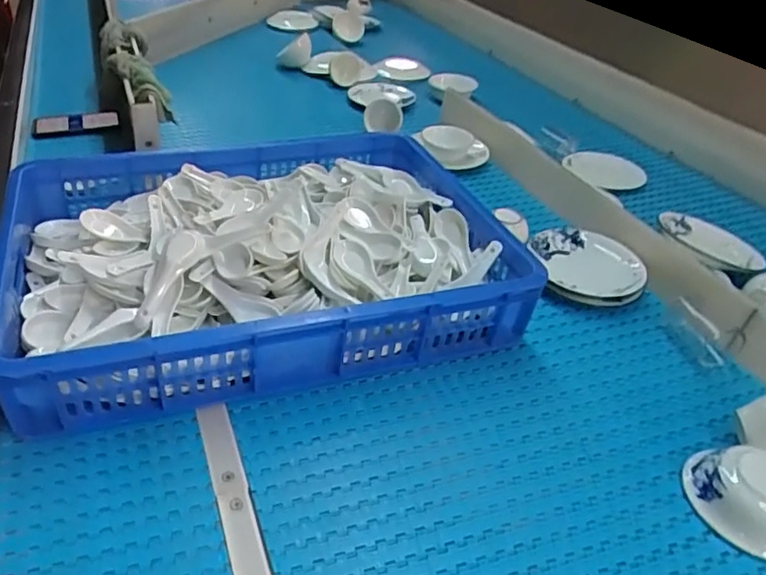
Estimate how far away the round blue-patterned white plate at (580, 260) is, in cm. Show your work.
Edge pixels: (528, 247), (646, 270)
Actual size: about 16.7 cm
Size in the image = sqrt((646 - 528)^2 + (270 - 247)^2) = 120 px
Focal length: about 580 px
Depth = focal length * actual size / size in the image = 580 * 16.7 / 120 = 80.7 cm
